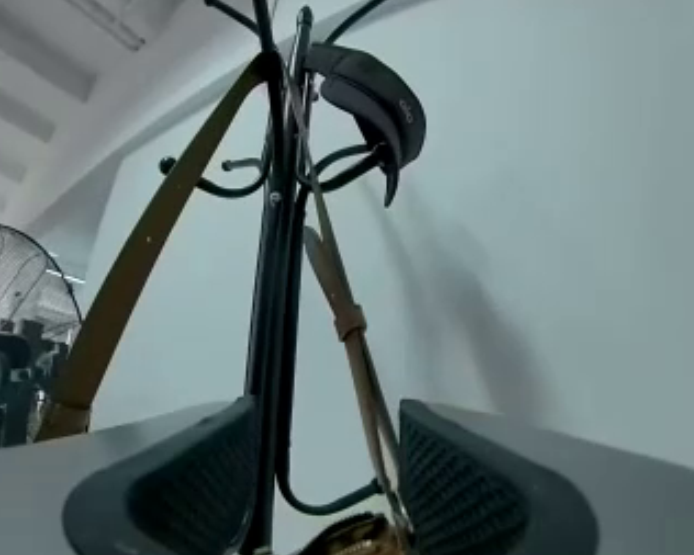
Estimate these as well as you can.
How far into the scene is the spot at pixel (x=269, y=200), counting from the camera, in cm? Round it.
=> The spot at pixel (x=269, y=200) sits about 34 centimetres away.
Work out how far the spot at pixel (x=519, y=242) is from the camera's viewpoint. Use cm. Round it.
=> It's 49 centimetres away.
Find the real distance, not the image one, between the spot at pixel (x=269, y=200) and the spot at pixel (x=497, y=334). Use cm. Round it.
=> I'd say 37 centimetres.
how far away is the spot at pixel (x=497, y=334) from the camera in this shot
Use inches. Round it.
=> Estimated at 19 inches.
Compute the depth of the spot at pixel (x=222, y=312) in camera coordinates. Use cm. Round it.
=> Somewhere near 75 centimetres.
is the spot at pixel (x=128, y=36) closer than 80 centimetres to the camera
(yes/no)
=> no
